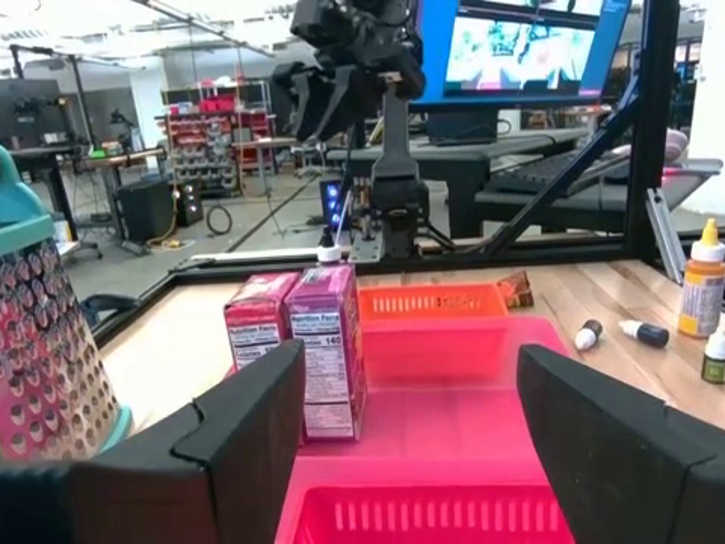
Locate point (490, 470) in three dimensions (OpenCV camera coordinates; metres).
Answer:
(0.072, 0.112, 0.273)

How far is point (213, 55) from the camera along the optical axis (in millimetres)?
4342

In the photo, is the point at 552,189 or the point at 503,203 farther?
the point at 503,203

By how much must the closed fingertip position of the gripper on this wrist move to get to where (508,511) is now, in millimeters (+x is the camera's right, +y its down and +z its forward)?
(70, 114, 161)

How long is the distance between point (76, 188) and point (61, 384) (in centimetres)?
443.1

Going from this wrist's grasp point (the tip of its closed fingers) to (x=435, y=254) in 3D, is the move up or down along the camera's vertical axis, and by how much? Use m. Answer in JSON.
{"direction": "up", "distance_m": 0.050}

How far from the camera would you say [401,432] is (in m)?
0.42

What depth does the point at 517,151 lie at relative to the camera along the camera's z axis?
107.3 cm

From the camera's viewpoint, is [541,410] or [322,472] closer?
[541,410]

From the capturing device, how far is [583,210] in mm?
864

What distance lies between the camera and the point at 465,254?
801mm

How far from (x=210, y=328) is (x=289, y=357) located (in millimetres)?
600

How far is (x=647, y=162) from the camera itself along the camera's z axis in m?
0.70

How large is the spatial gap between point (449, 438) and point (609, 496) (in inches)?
14.07

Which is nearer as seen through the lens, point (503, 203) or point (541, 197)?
point (541, 197)

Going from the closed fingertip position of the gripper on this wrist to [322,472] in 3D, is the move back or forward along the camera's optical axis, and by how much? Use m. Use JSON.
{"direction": "forward", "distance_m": 0.177}

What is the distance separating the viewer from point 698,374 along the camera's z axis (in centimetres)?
45.6

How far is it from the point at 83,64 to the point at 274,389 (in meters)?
5.05

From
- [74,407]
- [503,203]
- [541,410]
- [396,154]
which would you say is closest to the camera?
[541,410]

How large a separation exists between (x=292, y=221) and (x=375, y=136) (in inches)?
117.02

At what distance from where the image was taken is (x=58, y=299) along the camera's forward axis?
35.6 centimetres

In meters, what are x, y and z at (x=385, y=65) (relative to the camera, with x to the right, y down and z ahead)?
(0.025, -0.217, 0.515)

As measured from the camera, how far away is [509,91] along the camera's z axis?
0.99 metres

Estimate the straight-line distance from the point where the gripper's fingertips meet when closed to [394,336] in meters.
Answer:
0.36

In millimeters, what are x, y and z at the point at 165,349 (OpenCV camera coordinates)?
(-250, 99, 621)

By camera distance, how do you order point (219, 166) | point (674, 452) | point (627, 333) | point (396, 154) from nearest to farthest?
point (674, 452), point (627, 333), point (396, 154), point (219, 166)
